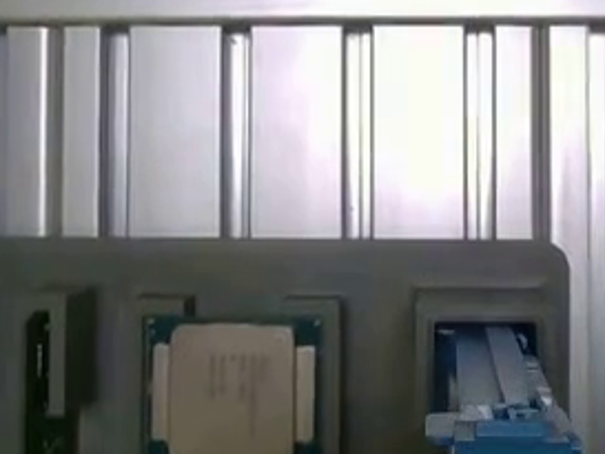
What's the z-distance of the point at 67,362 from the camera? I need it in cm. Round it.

Around 27 cm.

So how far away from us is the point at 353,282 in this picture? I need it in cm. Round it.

Around 27 cm.

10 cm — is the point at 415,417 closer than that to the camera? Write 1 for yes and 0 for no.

0

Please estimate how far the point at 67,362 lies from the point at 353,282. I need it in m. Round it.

Around 0.09 m.

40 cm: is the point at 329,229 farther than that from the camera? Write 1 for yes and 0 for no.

0

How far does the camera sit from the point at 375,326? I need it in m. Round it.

Around 0.27 m.

